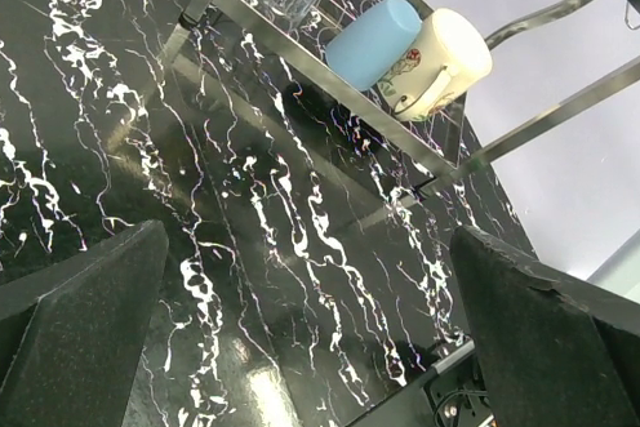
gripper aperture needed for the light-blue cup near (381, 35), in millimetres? 66 mm or so.
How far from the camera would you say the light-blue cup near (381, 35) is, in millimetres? It's roughly 569 mm from the lens.
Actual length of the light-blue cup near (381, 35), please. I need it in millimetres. around 114 mm
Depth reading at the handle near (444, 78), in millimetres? That's 584 mm.
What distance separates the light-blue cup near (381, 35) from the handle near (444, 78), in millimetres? Approximately 89 mm.
